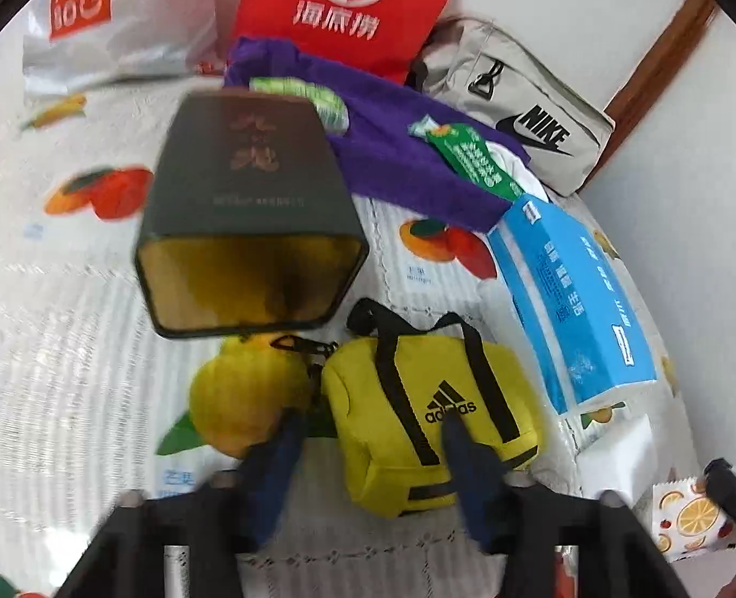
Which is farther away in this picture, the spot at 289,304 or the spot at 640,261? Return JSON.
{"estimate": "spot at 640,261"}
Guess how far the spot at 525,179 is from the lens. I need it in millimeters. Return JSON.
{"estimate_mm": 285}
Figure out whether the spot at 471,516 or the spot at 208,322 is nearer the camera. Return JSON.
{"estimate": "spot at 471,516"}
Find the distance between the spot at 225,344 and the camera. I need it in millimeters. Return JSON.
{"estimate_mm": 133}
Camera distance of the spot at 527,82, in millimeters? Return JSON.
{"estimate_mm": 341}
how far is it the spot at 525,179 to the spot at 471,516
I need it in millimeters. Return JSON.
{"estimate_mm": 305}
